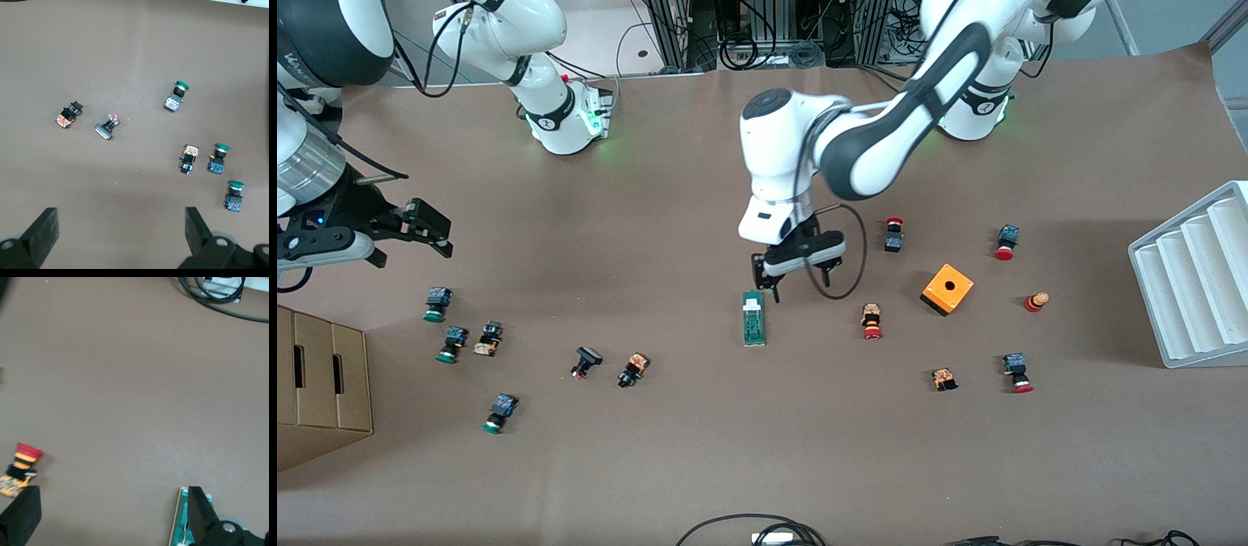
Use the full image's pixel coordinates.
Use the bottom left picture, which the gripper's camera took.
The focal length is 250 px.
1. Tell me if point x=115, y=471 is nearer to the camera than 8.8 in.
no
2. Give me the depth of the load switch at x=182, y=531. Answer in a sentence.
The depth of the load switch at x=182, y=531 is 12.8 in.
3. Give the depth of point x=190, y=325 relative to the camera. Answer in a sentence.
Point x=190, y=325 sits 18.3 in from the camera.
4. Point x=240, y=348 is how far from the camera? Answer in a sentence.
Point x=240, y=348 is at a depth of 17.6 in.
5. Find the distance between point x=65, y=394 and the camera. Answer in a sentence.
In camera coordinates, point x=65, y=394 has a depth of 16.7 in.
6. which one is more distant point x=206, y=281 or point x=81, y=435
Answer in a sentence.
Of the two, point x=206, y=281 and point x=81, y=435, the farther is point x=206, y=281.
